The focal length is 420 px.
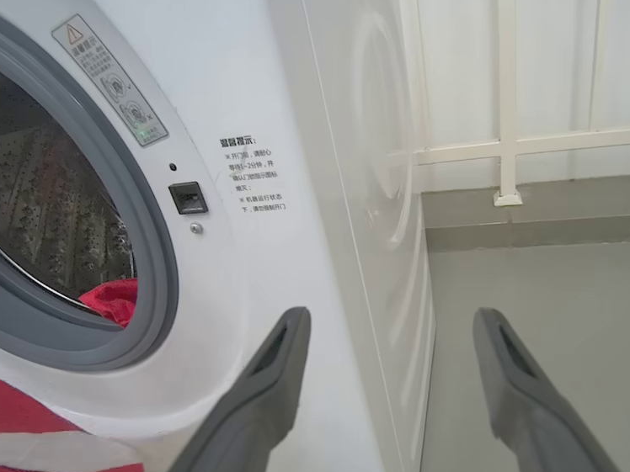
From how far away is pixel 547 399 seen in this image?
6.9cm

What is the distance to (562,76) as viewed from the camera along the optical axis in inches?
41.65

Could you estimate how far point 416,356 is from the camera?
0.559 metres

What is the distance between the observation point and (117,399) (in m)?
0.456

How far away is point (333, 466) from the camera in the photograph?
1.238ft

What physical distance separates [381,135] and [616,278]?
0.747 meters

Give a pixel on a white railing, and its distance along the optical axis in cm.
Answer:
[598,130], 102.8 cm

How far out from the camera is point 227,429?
0.071 m

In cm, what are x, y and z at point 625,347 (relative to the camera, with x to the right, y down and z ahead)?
(55.2, 19.5, 64.6)

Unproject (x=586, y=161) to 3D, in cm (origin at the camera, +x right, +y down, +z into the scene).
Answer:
(79.9, -22.6, 114.9)

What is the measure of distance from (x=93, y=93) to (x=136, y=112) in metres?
0.030

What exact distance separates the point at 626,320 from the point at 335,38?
0.768 m

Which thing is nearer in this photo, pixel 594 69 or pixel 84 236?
pixel 84 236

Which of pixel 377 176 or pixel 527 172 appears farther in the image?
pixel 527 172

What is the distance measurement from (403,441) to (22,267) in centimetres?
49.7

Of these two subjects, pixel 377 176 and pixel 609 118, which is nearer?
pixel 377 176

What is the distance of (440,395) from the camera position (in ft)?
2.173

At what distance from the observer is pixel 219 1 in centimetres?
22.5
